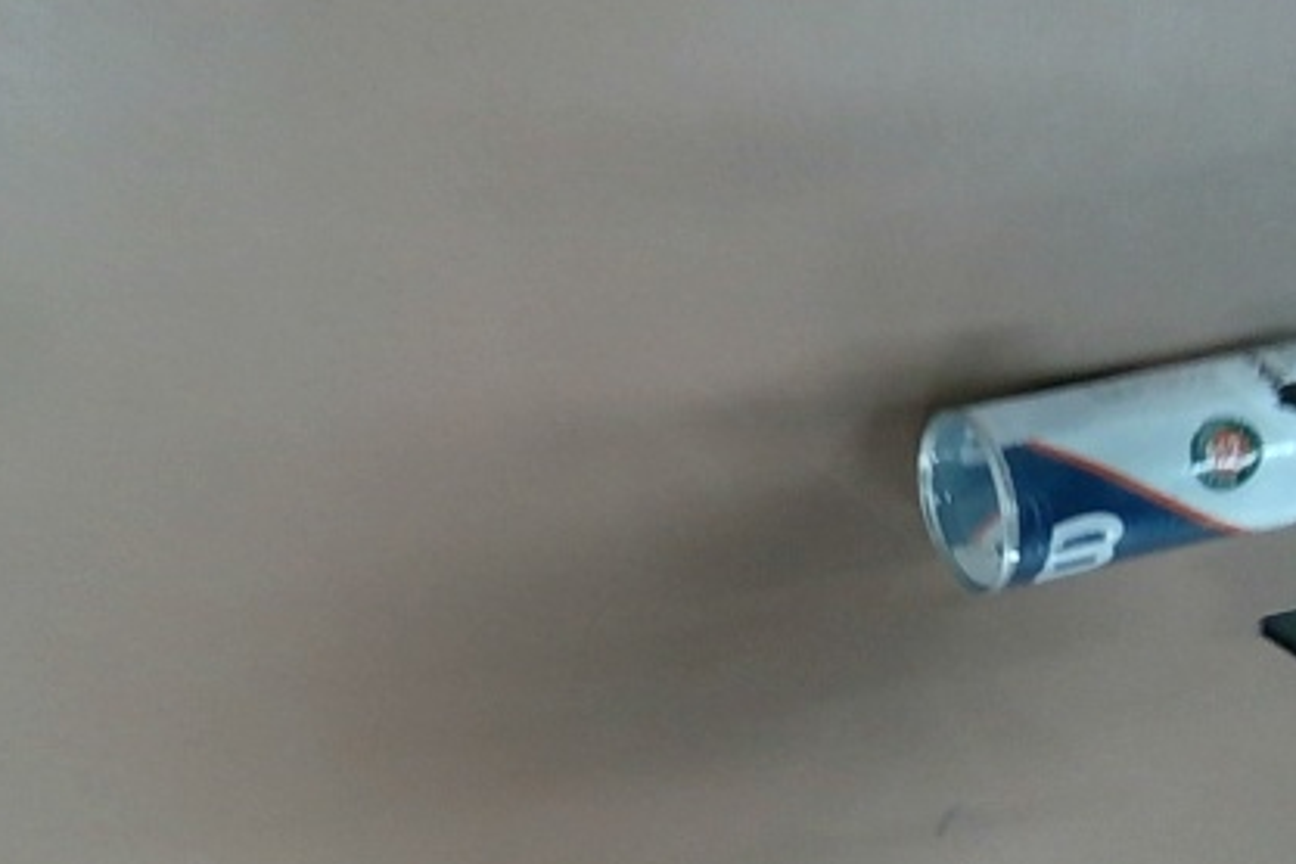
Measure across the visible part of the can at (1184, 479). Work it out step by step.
Physical size ≈ 7.3 cm
Endpoints: (1160, 364), (1198, 543)
Apparent size = √((1198 − 1160)² + (543 − 364)²) = 183 px
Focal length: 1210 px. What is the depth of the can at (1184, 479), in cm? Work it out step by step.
Distance = focal length × physical size ÷ apparent size = 1210 × 7.3 ÷ 183 = 48.3 cm
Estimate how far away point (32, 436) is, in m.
0.46
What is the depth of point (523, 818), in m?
0.56
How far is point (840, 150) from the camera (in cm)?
46.8
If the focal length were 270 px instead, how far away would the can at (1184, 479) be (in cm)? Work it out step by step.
Distance = focal length × physical size ÷ apparent size = 270 × 7.3 ÷ 183 = 10.8 cm
